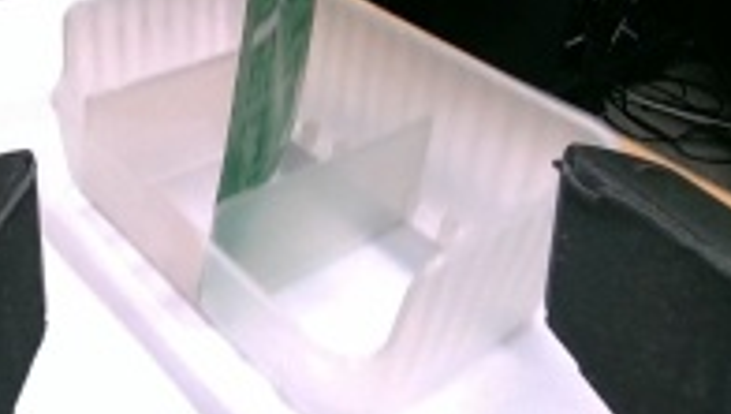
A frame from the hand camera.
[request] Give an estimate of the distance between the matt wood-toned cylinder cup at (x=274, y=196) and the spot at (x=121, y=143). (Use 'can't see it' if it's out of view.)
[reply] can't see it
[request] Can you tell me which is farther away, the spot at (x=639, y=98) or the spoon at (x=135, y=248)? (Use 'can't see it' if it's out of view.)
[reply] can't see it
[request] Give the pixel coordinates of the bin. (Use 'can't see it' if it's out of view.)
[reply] (x=412, y=315)
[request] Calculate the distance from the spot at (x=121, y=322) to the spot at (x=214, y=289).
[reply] 5.0 cm
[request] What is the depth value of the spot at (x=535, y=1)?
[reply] 177.6 cm
